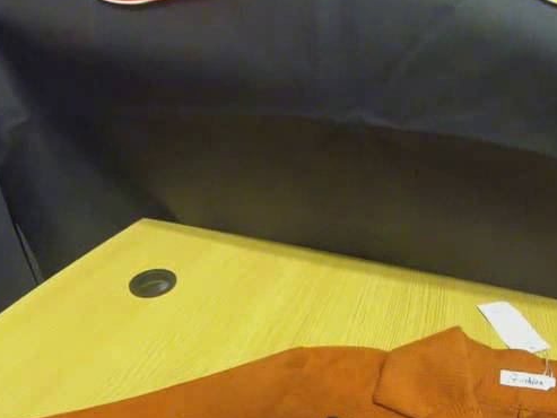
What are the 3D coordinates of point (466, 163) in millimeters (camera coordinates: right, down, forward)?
(168, -54, 295)

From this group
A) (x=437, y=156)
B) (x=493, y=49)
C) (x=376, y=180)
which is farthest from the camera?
(x=376, y=180)

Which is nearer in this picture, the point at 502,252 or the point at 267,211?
the point at 502,252

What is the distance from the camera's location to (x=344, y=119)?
318 millimetres

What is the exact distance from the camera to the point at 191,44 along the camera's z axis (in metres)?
0.310

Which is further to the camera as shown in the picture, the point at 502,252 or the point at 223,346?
the point at 502,252

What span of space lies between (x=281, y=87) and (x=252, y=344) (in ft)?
0.846

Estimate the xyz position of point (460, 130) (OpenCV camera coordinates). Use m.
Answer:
(0.157, -0.085, 0.281)

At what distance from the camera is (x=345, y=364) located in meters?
0.244

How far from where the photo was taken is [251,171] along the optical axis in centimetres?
39.2

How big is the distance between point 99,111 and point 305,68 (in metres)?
0.241

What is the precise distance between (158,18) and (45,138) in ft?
0.810

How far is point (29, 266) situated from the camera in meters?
0.479

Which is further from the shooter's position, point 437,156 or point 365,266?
point 365,266

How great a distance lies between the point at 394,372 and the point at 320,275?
0.149 meters

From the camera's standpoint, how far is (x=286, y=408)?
202 mm

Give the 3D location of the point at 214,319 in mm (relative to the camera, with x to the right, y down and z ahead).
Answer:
(-55, 105, 290)

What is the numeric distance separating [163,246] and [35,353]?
21.2cm

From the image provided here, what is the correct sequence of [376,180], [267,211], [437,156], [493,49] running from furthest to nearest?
[267,211]
[376,180]
[437,156]
[493,49]

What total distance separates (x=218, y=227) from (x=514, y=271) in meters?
0.359

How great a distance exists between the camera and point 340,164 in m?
0.349

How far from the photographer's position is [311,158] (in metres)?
0.357

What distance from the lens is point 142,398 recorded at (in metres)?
0.201
